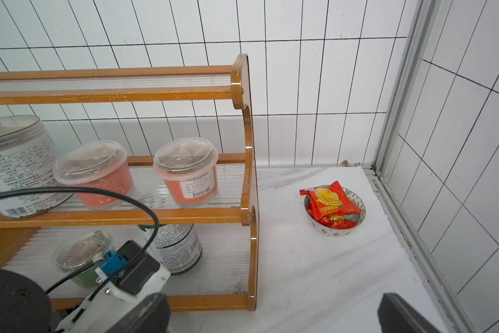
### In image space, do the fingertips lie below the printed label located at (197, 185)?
Yes

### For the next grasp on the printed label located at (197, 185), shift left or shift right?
Left

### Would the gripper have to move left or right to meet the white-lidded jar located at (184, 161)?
Left

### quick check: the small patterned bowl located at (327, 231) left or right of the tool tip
Right

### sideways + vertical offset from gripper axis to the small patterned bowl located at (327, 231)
9.6 cm right; 17.8 cm down

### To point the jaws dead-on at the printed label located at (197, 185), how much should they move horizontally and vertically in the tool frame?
9.9 cm left; 4.5 cm down

